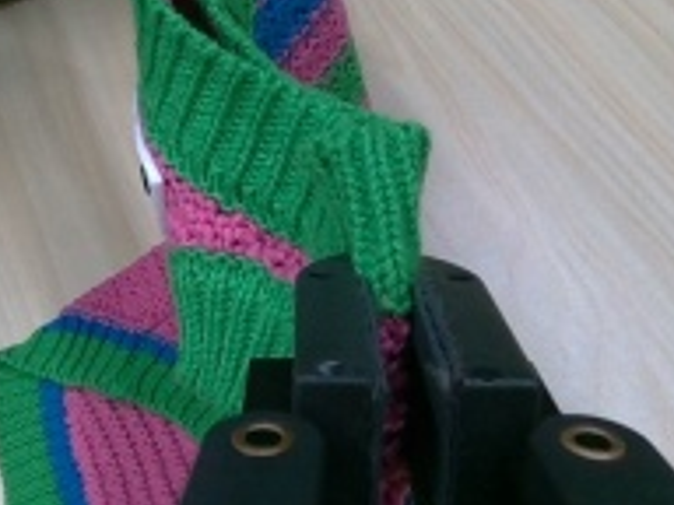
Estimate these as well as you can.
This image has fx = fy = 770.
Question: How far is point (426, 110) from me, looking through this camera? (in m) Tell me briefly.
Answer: Along the camera's viewing axis, point (426, 110) is 0.293 m out.

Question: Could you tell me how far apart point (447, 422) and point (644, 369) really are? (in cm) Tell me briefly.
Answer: The estimated distance from point (644, 369) to point (447, 422) is 17.6 cm.

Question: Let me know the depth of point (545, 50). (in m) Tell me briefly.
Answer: Looking through the camera, point (545, 50) is about 0.305 m away.

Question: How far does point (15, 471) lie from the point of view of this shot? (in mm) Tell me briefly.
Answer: From the lens, point (15, 471) is about 218 mm away.

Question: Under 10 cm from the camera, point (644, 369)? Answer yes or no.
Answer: No.

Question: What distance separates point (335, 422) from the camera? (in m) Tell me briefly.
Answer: The range from the camera to point (335, 422) is 0.074 m.

